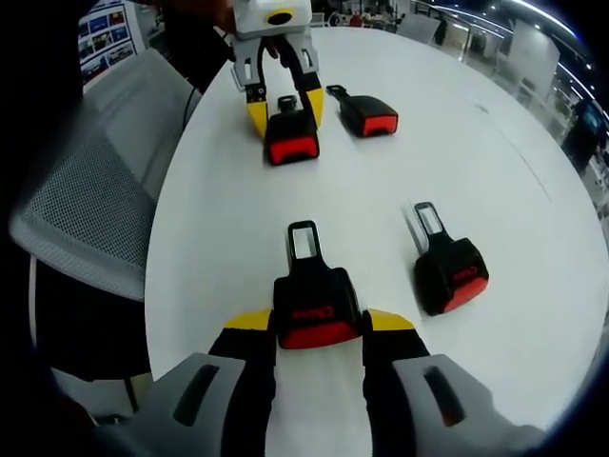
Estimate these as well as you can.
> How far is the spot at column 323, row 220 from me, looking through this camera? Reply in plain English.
From where the picture was taken, the spot at column 323, row 220 is about 0.159 m away.
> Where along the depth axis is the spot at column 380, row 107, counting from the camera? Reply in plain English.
In camera coordinates, the spot at column 380, row 107 has a depth of 0.194 m.
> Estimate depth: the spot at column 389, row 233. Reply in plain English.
The estimated depth of the spot at column 389, row 233 from the camera is 0.149 m.
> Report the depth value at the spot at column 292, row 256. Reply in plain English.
In this image, the depth of the spot at column 292, row 256 is roughly 0.140 m.
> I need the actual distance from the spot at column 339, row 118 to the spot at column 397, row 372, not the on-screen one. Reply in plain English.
Measured in 3D, the distance from the spot at column 339, row 118 to the spot at column 397, row 372 is 0.262 m.
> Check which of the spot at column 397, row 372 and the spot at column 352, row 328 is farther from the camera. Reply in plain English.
Comparing the spot at column 352, row 328 and the spot at column 397, row 372, the more distant object is the spot at column 352, row 328.
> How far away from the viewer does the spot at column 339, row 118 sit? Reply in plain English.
The camera is separated from the spot at column 339, row 118 by 0.232 m.
